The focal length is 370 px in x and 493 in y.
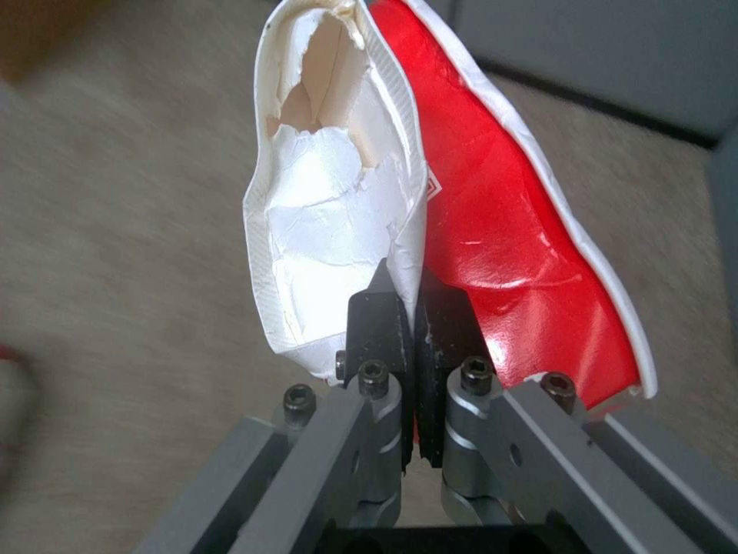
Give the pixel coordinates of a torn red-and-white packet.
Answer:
(462, 222)

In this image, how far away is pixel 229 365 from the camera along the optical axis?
0.409m

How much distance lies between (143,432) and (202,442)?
0.060 meters

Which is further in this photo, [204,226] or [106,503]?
[204,226]

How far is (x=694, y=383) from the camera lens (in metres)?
0.421

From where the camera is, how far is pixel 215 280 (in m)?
0.453

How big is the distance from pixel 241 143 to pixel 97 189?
195 millimetres

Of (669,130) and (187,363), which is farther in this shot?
(669,130)

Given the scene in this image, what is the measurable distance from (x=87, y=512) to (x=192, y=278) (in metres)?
0.201

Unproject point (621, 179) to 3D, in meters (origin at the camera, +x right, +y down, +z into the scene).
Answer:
(0.389, -0.114, 0.570)

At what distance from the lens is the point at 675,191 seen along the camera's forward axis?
0.564 m

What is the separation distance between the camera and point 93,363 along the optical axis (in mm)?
401

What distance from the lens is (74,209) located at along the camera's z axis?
1.595ft

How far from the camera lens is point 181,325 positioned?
42.5 centimetres

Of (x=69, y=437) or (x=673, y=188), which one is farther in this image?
(x=673, y=188)

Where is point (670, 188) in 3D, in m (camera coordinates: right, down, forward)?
(0.462, -0.103, 0.565)

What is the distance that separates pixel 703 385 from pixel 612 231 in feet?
0.582

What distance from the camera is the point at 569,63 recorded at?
61.1cm
